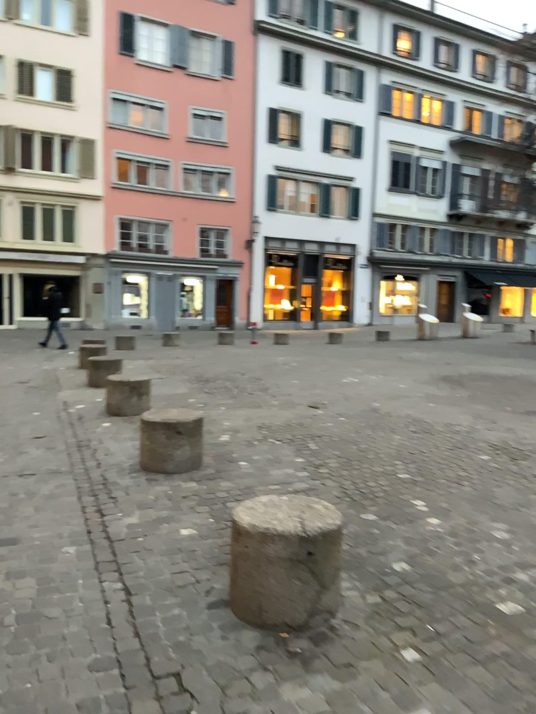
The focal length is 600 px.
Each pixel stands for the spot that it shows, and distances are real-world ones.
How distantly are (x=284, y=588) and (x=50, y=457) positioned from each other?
268cm

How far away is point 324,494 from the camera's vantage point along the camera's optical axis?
399cm

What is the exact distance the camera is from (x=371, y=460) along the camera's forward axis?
184 inches

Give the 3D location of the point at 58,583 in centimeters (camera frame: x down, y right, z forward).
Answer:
(105, -94, 269)

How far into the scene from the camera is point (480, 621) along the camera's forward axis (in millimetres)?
2469

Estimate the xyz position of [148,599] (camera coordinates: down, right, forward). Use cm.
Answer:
(108, -51, 258)

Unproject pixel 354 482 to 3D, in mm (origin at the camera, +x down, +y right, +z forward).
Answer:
(936, 615, 4180)

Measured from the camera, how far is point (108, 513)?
3525mm

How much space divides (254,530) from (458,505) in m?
1.88

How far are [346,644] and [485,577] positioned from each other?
938 millimetres

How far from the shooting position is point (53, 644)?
2.23 m

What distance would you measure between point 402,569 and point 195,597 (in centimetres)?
102

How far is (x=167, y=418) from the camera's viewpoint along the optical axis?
176 inches

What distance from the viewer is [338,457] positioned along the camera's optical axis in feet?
15.4

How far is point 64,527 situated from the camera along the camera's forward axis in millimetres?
3283

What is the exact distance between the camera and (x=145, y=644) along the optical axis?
2271 millimetres

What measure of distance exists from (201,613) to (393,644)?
783 millimetres
